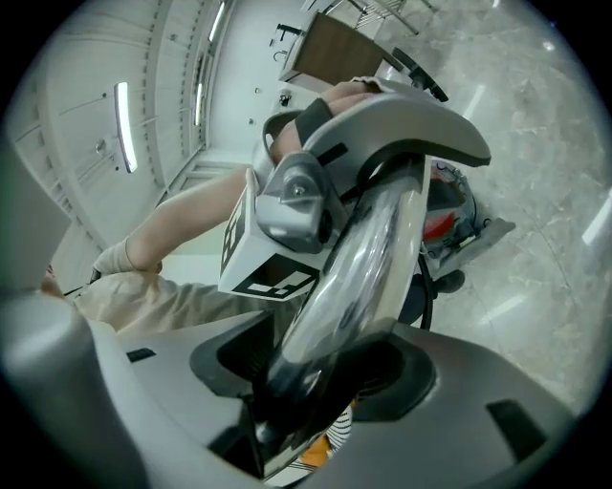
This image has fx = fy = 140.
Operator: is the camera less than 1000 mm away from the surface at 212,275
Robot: No
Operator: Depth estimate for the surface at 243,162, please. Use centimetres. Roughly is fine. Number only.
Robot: 393
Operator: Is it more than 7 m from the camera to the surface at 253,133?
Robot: No
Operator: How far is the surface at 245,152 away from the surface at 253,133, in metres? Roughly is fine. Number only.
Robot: 0.82
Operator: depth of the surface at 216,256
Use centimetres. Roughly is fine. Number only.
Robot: 204
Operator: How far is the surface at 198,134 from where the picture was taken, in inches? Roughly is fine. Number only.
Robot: 140
